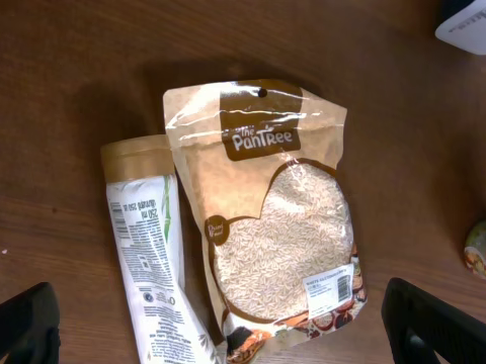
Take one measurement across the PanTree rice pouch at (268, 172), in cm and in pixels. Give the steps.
Actual size ≈ 22.3 cm
Endpoints: (245, 81), (312, 337)
Apparent size = √((312 - 245)² + (337 - 81)²) = 265 px
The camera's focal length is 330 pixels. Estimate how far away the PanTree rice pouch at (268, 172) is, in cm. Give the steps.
Depth = focal length · actual size / apparent size = 330 · 22.3 / 265 = 27.8 cm
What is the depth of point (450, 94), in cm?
36.0
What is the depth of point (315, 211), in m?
0.28
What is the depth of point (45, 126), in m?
0.24
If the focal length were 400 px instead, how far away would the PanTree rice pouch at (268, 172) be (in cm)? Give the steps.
Depth = focal length · actual size / apparent size = 400 · 22.3 / 265 = 33.7 cm
